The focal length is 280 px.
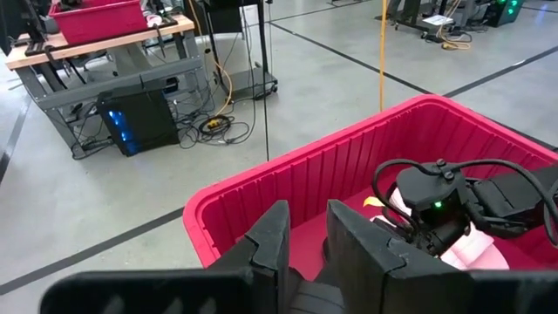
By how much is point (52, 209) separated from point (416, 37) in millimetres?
4489

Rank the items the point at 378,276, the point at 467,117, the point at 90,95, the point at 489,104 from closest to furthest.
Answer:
the point at 378,276
the point at 467,117
the point at 90,95
the point at 489,104

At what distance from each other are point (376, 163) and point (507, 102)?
2712 mm

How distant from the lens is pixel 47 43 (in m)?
2.038

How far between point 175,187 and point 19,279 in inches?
38.10

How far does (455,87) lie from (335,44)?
67.91 inches

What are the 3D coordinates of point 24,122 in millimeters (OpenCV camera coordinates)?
(-2710, -395, 2947)

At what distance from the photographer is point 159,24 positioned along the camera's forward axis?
2.201 meters

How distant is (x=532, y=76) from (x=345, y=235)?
3881mm

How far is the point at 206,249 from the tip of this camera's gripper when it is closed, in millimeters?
285

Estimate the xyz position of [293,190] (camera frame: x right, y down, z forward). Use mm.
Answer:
(22, 56, 517)

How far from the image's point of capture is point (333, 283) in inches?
19.68

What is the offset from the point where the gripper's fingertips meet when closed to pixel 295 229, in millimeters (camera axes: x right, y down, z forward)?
(19, 130, 493)

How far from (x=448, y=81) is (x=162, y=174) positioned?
2.903 metres

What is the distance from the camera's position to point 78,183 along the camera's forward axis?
2.152m

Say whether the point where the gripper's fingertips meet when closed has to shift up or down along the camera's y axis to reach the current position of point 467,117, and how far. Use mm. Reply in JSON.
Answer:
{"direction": "up", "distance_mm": 102}

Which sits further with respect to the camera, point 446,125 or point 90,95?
point 90,95

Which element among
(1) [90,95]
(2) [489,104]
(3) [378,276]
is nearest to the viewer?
(3) [378,276]

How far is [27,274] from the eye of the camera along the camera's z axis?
158.3 centimetres

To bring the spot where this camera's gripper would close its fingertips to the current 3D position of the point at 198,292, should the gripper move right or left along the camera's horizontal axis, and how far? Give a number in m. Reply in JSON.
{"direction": "left", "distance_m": 0.021}

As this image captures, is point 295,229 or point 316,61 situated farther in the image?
point 316,61

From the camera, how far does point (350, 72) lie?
3243 millimetres

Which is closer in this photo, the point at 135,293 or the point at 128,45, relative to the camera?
the point at 135,293

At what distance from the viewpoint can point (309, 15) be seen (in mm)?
5109

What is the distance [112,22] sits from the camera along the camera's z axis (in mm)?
1973

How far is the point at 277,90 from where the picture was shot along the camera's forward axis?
303.3 centimetres

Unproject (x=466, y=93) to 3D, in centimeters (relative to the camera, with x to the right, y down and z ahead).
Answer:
(178.1, -63.8, 269.7)
